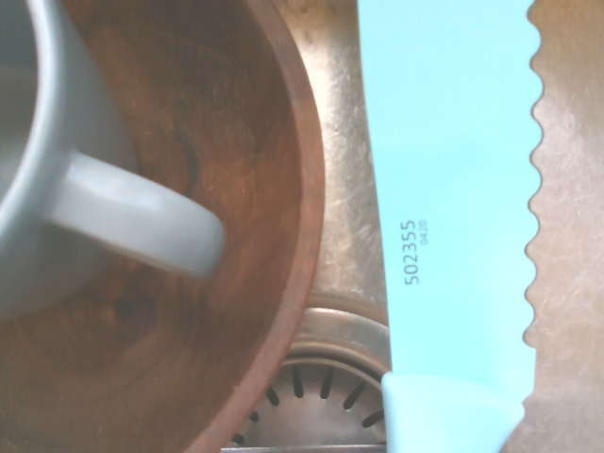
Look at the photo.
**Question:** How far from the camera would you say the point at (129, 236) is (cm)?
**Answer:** 10.0 cm.

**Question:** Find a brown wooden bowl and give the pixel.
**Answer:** (232, 237)

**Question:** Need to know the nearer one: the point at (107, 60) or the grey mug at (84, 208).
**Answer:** The grey mug at (84, 208).

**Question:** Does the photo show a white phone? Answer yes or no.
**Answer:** No.

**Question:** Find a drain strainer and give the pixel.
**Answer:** (321, 377)

